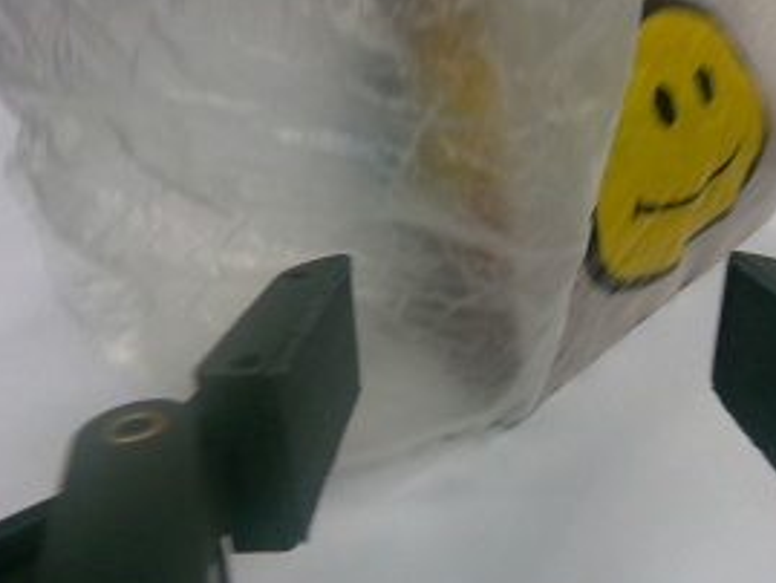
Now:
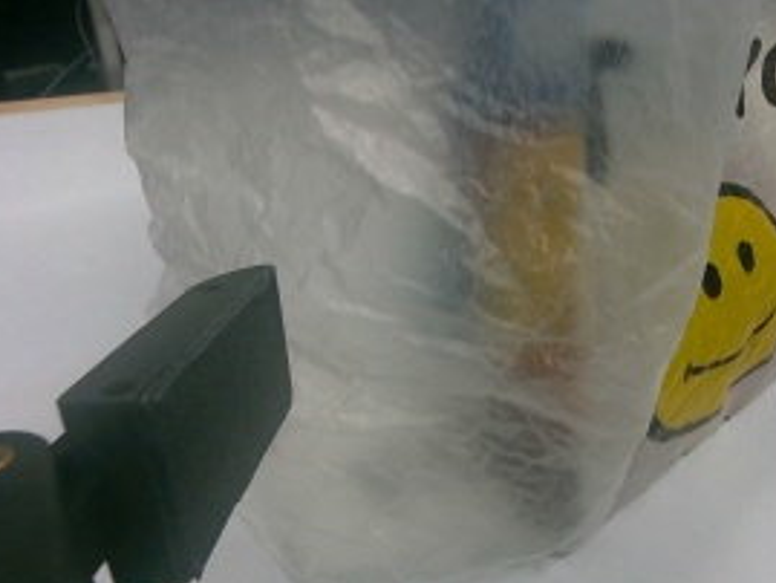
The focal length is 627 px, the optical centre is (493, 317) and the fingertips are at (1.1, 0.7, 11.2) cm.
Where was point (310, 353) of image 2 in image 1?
[176, 181]
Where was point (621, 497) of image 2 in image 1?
[567, 357]
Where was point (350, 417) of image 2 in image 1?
[233, 258]
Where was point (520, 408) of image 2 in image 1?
[433, 233]
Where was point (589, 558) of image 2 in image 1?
[538, 430]
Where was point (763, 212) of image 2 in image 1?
[726, 38]
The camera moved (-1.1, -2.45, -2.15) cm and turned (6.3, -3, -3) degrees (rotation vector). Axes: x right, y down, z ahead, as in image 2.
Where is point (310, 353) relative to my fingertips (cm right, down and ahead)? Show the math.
In image 1: (176, 181)
Lens distortion: small
Corrected for the turn = (176, 181) rotated by (-6.3, 3, 3) degrees = (227, 239)
Shift in y = 239 - 353 = -114 px
Pixels from centre = 239 - 317 = -78 px
Depth = (focal length * move down - pixels from centre * move ahead) / shift = (627 * (-2.45) - (-78) * (-2.15)) / (-114) = (-1536.15 - 167.7) / (-114) = -1703.85 / (-114) = 14.9 cm
Right of the camera = (x - centre x) * depth / focal length = (310 - 493) * 14.9 / 627 = -4.3 cm
Down from the camera = (y - centre y) * depth / focal length = (353 - 317) * 14.9 / 627 = 0.9 cm
Offset = (right, down, depth) - fingertips = (-4.3, 0.9, 14.9) - (1.1, 0.7, 11.2) = (-5.4, 0.2, 3.7) cm
Is that point where the fingertips would close? no
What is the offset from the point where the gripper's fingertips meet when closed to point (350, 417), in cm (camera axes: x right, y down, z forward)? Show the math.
In image 1: (233, 258)
Lens distortion: small
Corrected for the turn = (233, 258) rotated by (-6.3, 3, 3) degrees = (274, 315)
Shift in y = 315 - 417 = -102 px
Pixels from centre = 315 - 317 = -2 px
Depth = (focal length * move down - pixels from centre * move ahead) / shift = (627 * (-2.45) - (-2) * (-2.15)) / (-102) = (-1536.15 - 4.3) / (-102) = -1540.45 / (-102) = 15.1 cm
Right of the camera = (x - centre x) * depth / focal length = (350 - 493) * 15.1 / 627 = -3.4 cm
Down from the camera = (y - centre y) * depth / focal length = (417 - 317) * 15.1 / 627 = 2.4 cm
Offset = (right, down, depth) - fingertips = (-3.4, 2.4, 15.1) - (1.1, 0.7, 11.2) = (-4.5, 1.7, 3.9) cm
Is that point where the fingertips would close? no
